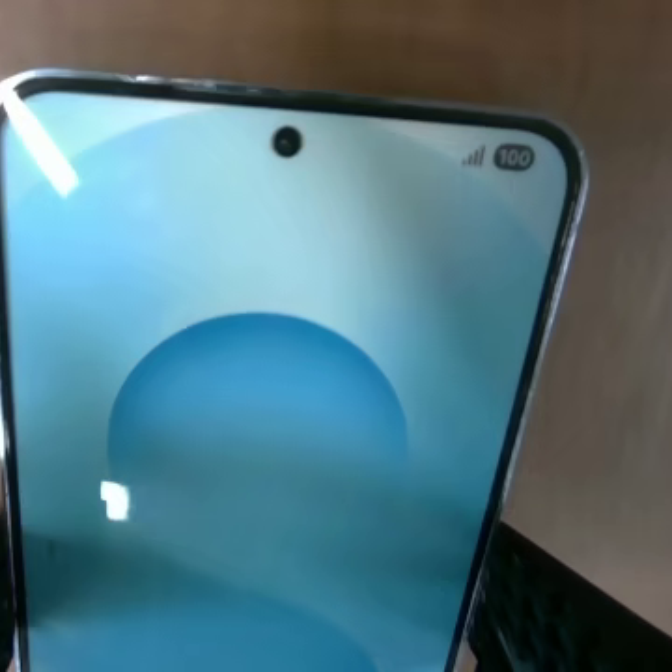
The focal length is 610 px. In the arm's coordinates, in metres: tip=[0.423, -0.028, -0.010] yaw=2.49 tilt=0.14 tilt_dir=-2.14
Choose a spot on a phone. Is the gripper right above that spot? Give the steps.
Phone: at (277, 252)
Where the gripper would land: (241, 551)
Offset right in the picture ≈ 0.004 m
Offset up in the picture ≈ 0.048 m
Picture right, in the arm's axes = (cos(yaw), sin(yaw)) = (cos(2.49), sin(2.49)) = (-0.795, 0.606)
Picture up, in the arm's axes = (-sin(yaw), cos(yaw)) = (-0.606, -0.795)
Move = offset right × picture right + offset up × picture up = 0.004 × (-0.795, 0.606) + 0.048 × (-0.606, -0.795) = (-0.032, -0.036) m
New position = tip + move = (0.423, -0.028) + (-0.032, -0.036) = (0.391, -0.064) m
Distance to move = √((-0.032)² + (-0.036)²) = 0.048 m
Lined up (within 0.02 m)? 0.048 ≥ 0.02, so no
